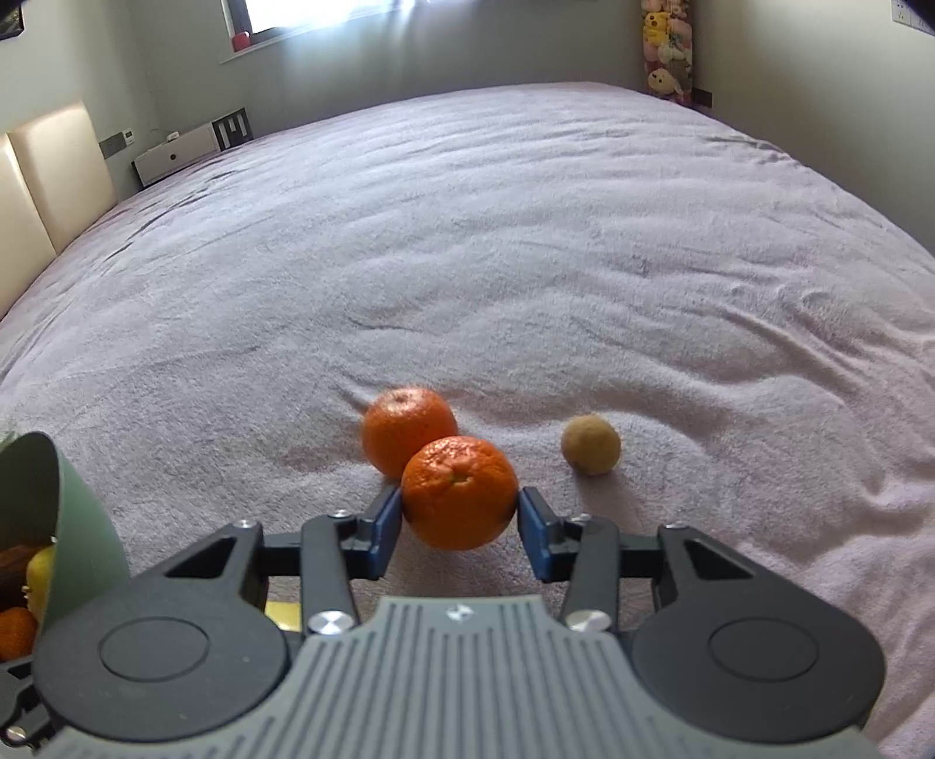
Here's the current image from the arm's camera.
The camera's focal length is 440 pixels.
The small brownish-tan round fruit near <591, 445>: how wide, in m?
0.029 m

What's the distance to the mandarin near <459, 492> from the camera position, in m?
0.123 m

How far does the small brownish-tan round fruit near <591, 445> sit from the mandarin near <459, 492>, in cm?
8.6 cm

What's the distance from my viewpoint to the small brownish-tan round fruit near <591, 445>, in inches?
7.4 in

